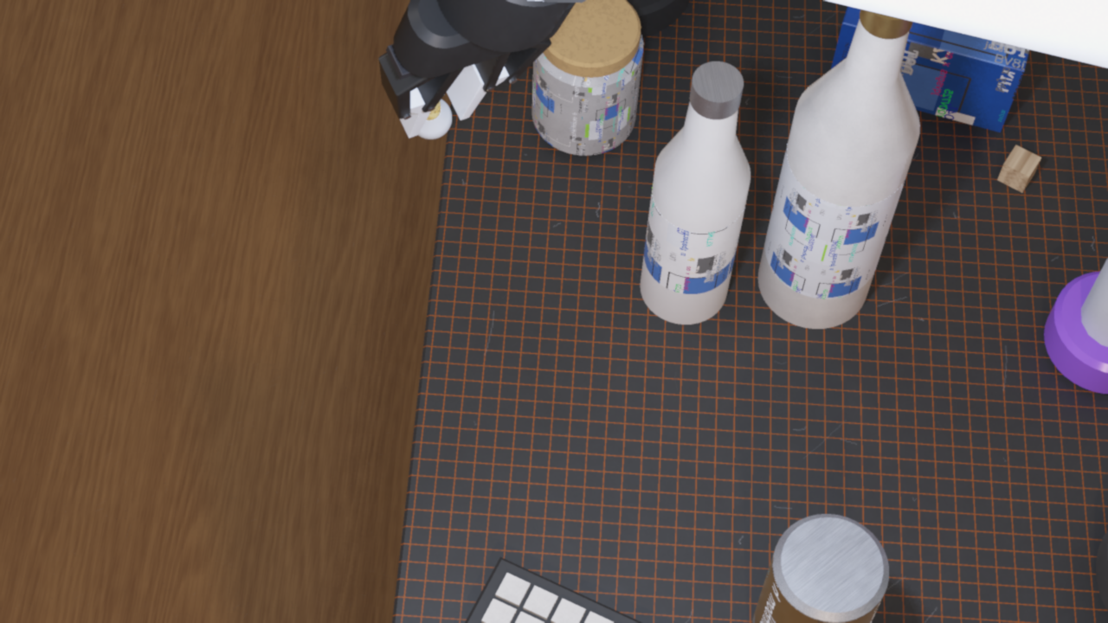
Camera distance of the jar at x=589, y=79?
1.29 meters
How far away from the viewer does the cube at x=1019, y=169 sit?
1.34 meters
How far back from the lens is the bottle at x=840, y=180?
1.14 meters
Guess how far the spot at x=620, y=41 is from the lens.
1.28 meters
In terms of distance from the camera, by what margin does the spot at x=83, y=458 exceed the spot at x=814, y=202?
1.08 meters
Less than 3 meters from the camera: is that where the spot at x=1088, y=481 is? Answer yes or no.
yes
